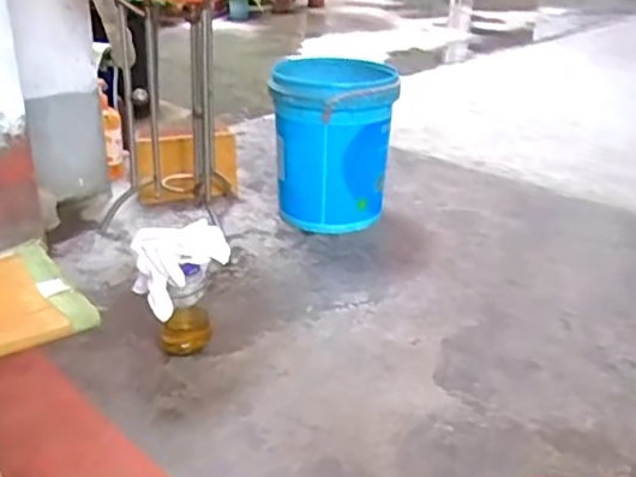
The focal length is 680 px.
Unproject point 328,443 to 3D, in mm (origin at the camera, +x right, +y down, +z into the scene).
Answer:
(15, 302, 1001)

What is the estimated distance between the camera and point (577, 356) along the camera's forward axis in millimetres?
1219

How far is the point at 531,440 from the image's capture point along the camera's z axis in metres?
1.039

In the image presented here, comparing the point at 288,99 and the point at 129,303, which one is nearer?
the point at 129,303

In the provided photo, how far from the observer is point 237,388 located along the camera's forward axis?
1120 millimetres

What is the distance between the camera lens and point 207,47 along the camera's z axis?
4.730 feet

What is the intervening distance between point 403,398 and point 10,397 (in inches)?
24.34

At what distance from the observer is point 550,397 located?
3.694 feet

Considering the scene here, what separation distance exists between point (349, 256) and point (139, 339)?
0.535 metres

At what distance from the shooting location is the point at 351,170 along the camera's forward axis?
158.7 centimetres

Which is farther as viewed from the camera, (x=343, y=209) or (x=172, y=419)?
(x=343, y=209)

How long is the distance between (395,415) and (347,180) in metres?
0.668

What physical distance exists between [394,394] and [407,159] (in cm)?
119.3

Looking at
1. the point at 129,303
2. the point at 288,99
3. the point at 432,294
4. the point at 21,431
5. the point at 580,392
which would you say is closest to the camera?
the point at 21,431

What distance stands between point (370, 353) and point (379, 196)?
544 mm

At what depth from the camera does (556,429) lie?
41.37 inches

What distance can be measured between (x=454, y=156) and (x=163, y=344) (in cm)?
134.5

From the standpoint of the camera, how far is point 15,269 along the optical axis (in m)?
0.924

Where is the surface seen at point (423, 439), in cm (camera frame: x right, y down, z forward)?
(15.7, 30.0, 101.7)

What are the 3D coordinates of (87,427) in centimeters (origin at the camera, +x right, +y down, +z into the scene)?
(-34.4, 28.1, 101.4)

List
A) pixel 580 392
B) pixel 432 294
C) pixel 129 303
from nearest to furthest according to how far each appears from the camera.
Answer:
pixel 580 392 < pixel 129 303 < pixel 432 294

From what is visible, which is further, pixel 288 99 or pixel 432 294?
pixel 288 99

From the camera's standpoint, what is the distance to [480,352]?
123.4 cm
